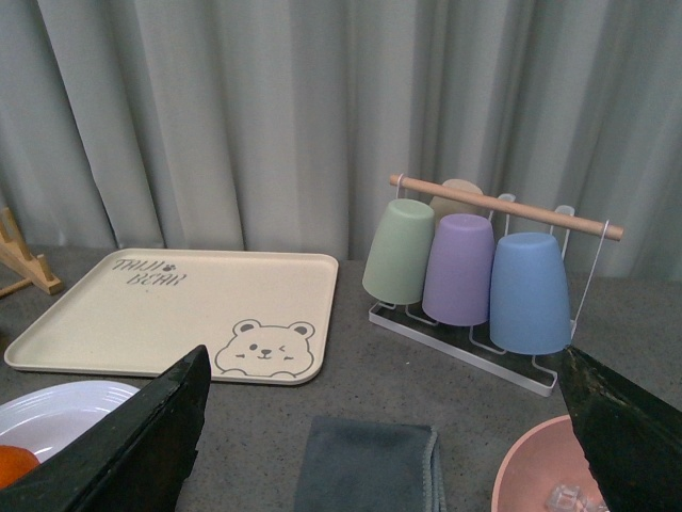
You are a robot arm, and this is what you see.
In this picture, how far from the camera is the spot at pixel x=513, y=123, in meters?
0.623 m.
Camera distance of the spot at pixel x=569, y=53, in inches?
20.8 in.
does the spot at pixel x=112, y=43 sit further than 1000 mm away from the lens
No.
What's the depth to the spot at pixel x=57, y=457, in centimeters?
6.4 cm.
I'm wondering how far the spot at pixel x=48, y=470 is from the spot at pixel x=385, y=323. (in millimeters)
494 mm.
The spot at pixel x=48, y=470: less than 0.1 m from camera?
Yes.
